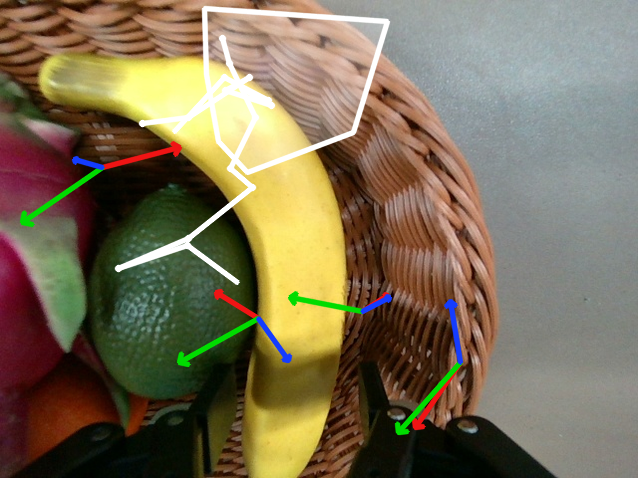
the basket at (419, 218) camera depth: 13.5 cm.
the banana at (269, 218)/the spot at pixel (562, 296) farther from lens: The spot at pixel (562, 296).
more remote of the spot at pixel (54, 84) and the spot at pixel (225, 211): The spot at pixel (225, 211).
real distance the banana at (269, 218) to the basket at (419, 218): 5.2 cm.
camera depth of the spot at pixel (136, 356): 13.3 cm.
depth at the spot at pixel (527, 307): 20.4 cm.
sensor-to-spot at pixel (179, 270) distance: 13.2 cm.
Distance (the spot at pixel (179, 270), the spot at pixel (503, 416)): 20.1 cm.
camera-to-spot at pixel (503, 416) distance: 22.2 cm.
